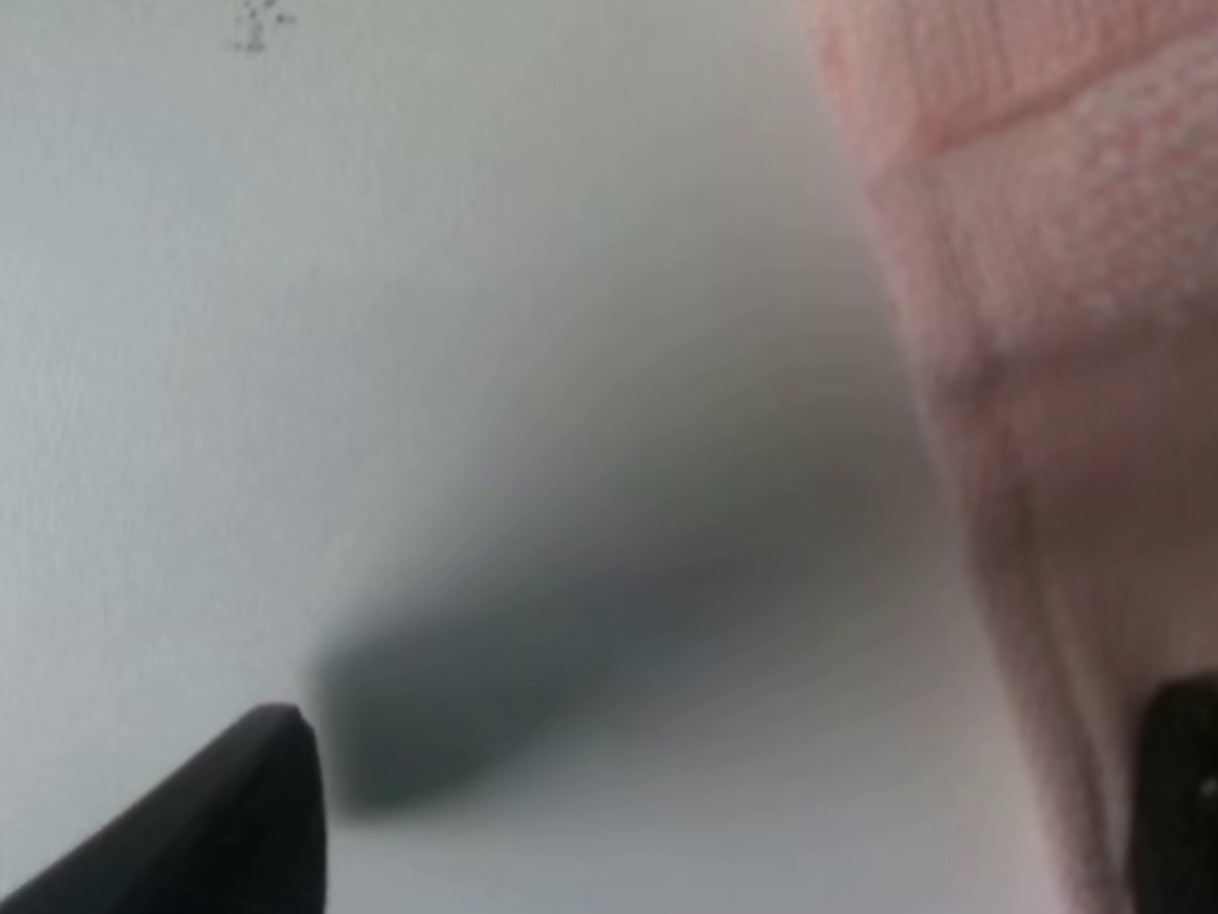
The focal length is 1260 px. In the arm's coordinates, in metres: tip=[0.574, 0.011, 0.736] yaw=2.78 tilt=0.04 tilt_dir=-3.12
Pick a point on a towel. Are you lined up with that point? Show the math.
Towel: pixel (1083, 241)
Going straight down, the gripper lands at: (712, 734)
Error right in the picture ≈ 0.031 m
Error up in the picture ≈ 0.049 m
Picture right, in the arm's axes = (cos(yaw), sin(yaw)) = (cos(2.78), sin(2.78)) = (-0.935, 0.354)
Picture up, in the arm's axes = (-sin(yaw), cos(yaw)) = (-0.354, -0.935)
Move = error right × picture right + error up × picture up = 0.031 × (-0.935, 0.354) + 0.049 × (-0.354, -0.935) = (-0.046, -0.035) m
New position = tip + move = (0.574, 0.011) + (-0.046, -0.035) = (0.528, -0.024) m
Length of the move = √((-0.046)² + (-0.035)²) = 0.058 m
Lined up (within 0.02 m)? 0.058 ≥ 0.02, so no
